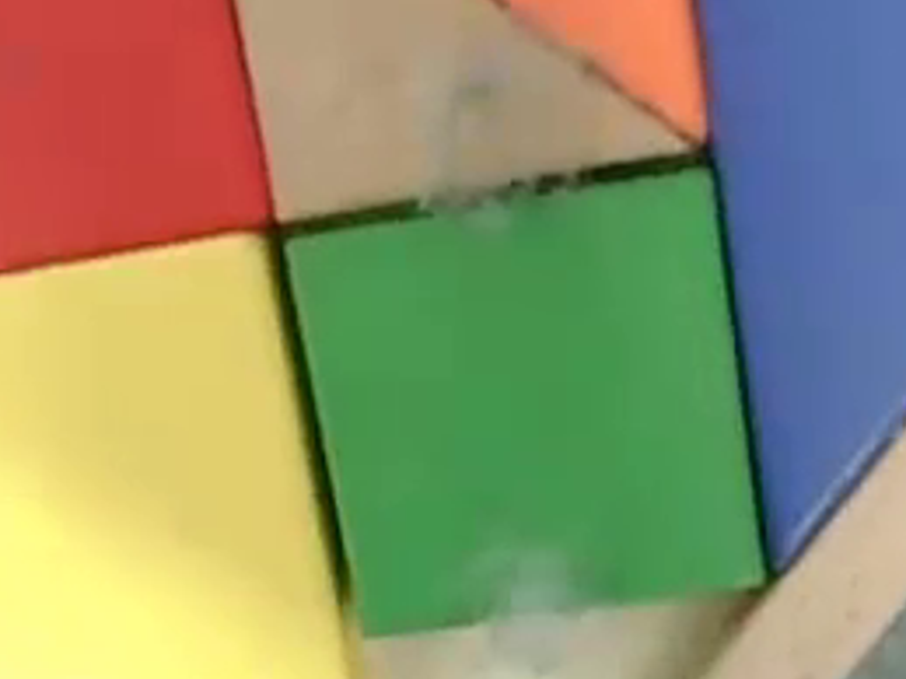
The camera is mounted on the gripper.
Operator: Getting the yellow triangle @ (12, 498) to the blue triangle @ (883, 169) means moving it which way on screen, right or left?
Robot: right
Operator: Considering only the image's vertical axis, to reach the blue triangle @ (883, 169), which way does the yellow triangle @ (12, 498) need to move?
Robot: up
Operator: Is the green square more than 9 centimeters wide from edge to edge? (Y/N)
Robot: N
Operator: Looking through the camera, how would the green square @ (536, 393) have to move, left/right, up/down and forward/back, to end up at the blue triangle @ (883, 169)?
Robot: right: 2.8 centimeters, up: 1.7 centimeters, back: 0.7 centimeters
